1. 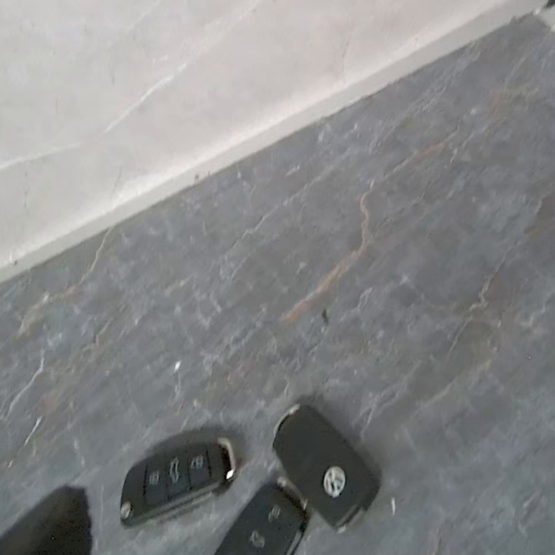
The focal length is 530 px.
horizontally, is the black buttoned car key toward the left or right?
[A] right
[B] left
B
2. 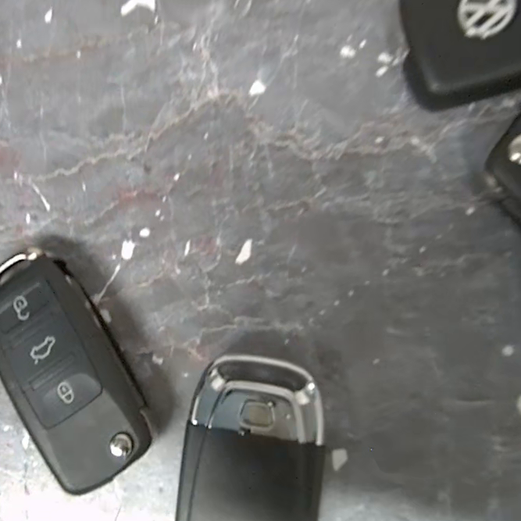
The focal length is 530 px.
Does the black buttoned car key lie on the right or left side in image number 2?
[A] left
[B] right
A
